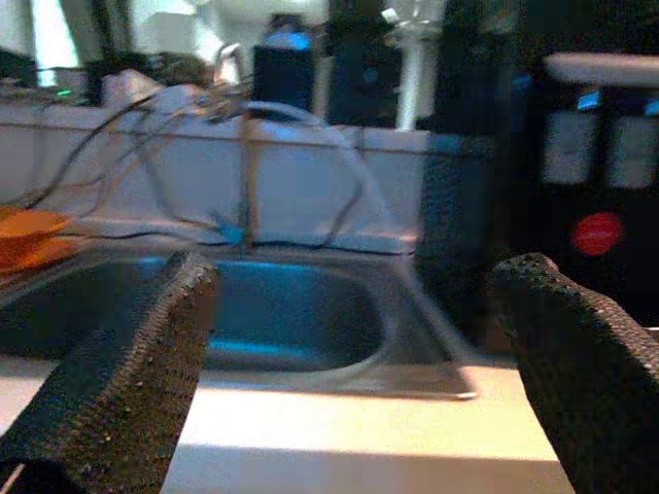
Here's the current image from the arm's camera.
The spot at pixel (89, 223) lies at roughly 73 cm from the camera.
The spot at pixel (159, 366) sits 7 cm from the camera.
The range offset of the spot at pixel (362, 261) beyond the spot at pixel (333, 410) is 39 cm.
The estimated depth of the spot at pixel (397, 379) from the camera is 34 cm.
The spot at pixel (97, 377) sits 6 cm from the camera.
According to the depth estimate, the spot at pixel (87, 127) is 68 cm from the camera.
